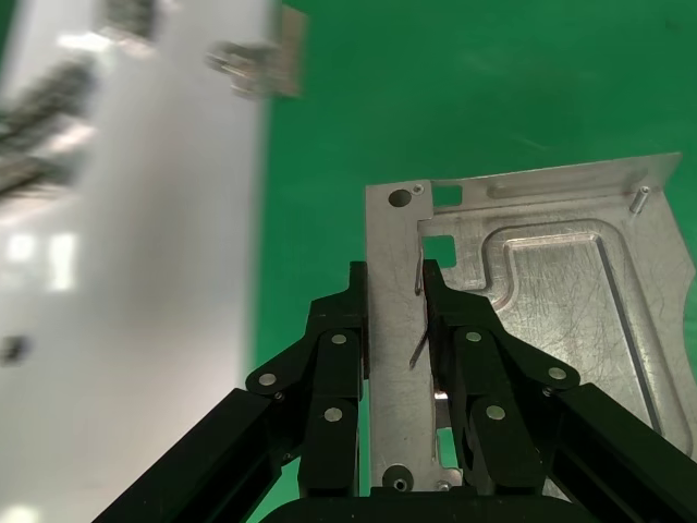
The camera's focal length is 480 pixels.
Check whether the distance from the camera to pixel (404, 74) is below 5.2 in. no
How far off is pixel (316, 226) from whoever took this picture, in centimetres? Estimated at 28.9 cm.
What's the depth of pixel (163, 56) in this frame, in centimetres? Depth: 37.9 cm.
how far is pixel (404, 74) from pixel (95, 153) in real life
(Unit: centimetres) Roughly 24.9 cm.
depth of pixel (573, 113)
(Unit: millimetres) It's 254 mm away.
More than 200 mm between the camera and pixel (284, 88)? yes
